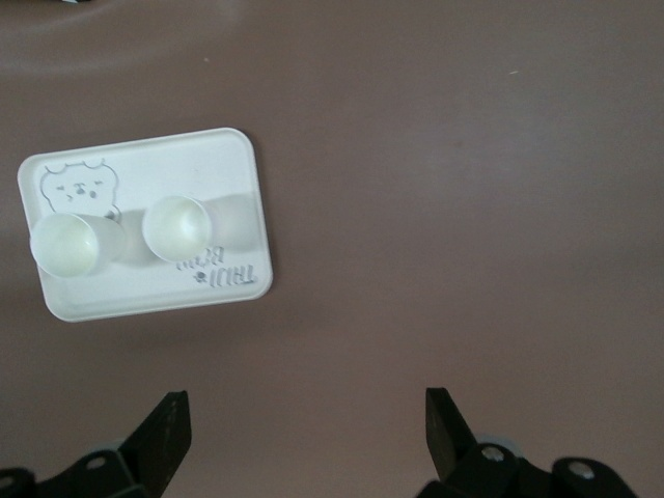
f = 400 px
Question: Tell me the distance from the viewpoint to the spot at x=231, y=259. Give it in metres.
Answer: roughly 0.532m

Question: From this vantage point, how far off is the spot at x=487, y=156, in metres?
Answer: roughly 0.508m

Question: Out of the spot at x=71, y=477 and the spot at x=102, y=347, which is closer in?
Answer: the spot at x=71, y=477

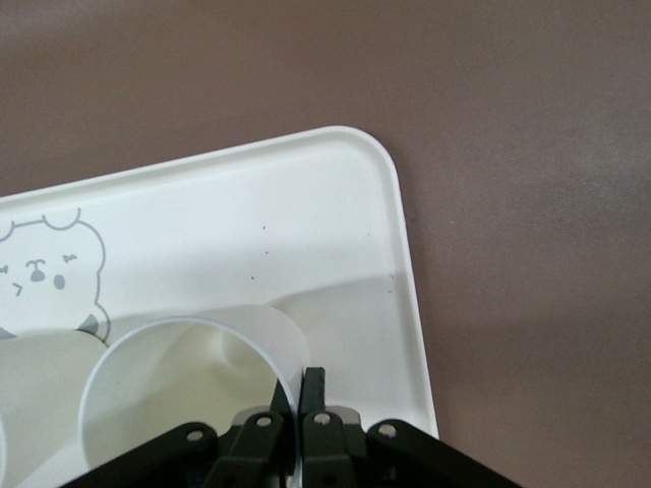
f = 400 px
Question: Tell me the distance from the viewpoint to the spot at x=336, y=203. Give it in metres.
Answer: roughly 0.221m

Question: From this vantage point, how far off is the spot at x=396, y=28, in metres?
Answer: roughly 0.215m

